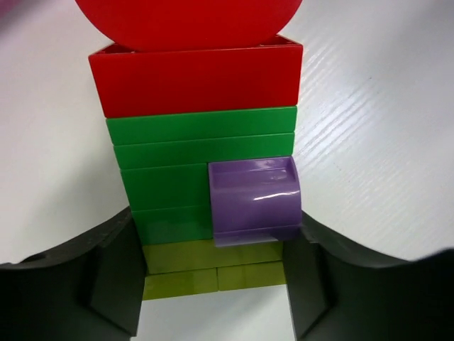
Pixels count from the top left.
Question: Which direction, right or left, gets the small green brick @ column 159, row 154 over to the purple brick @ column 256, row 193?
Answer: right

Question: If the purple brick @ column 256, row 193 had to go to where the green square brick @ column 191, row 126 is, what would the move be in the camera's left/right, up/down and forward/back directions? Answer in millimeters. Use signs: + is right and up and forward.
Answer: [-22, 23, -3]

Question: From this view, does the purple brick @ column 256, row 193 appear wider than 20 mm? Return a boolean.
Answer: true

